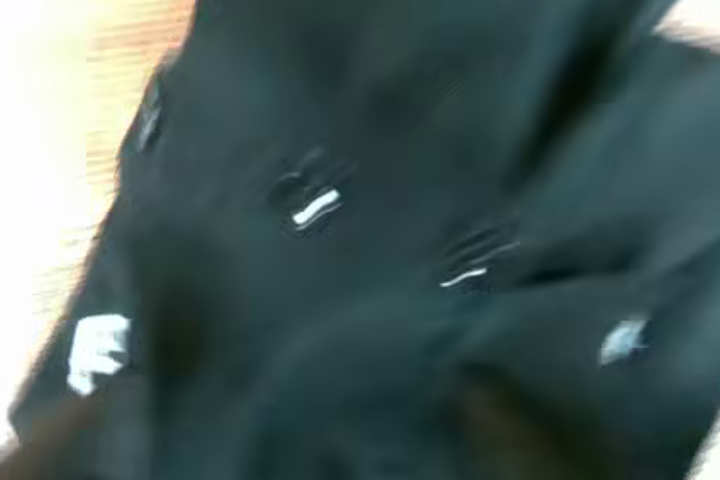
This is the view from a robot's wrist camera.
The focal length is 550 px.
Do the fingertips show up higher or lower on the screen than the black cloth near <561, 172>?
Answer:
lower
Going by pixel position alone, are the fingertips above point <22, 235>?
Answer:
no
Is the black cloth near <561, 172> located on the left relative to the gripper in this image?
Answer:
no
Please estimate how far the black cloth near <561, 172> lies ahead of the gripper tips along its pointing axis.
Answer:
approx. 113 mm
